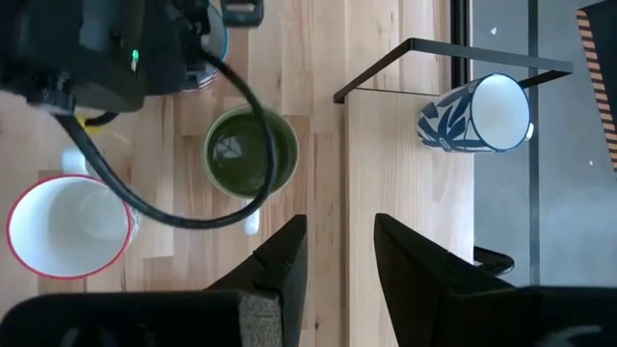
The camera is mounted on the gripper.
[request] If I drag the olive green mug at (234, 144) straight away from the patterned mug at (476, 120), which way does it move in the image, right or left?
[reply] left
[request] If this photo were printed on thin paper and viewed through the back against a light, would the olive green mug at (234, 144) appear to the left or right of the patterned mug at (476, 120)?
[reply] right
